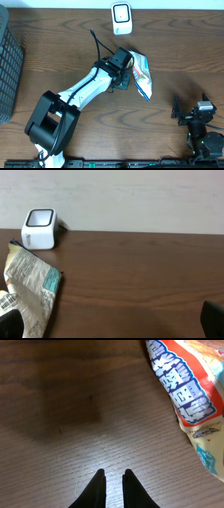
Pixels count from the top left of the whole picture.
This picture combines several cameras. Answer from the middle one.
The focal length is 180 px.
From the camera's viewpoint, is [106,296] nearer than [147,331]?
No

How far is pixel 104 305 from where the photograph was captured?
0.319 meters

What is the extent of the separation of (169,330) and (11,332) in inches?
10.14

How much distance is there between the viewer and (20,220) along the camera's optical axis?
2.005 feet

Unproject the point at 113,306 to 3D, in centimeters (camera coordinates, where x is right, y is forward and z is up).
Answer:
(0.2, 31.7, -9.6)

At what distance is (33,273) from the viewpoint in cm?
30.2

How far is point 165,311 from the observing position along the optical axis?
1.012ft

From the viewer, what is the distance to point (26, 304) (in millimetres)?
233

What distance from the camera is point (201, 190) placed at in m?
0.527

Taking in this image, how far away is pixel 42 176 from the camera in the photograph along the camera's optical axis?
1.754ft

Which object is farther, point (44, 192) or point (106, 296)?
point (44, 192)

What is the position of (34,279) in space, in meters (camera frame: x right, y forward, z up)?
(-0.133, 0.296, -0.044)

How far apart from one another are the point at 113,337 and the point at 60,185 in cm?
47.1

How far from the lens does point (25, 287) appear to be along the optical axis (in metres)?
0.266

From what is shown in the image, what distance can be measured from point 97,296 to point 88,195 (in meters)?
0.348

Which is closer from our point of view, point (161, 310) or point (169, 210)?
point (161, 310)

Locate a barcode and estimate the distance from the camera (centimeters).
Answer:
(4, 301), 20.4 centimeters

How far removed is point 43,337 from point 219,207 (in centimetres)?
58.7
